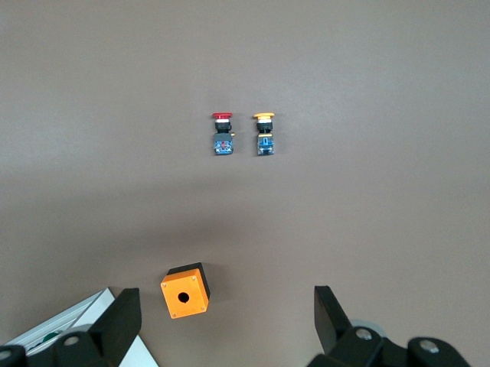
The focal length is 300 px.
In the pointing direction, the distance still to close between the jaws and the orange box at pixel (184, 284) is 386mm.
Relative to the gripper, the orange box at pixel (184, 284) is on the left.
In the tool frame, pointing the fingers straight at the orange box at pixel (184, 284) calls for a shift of 104mm left and 178mm down.
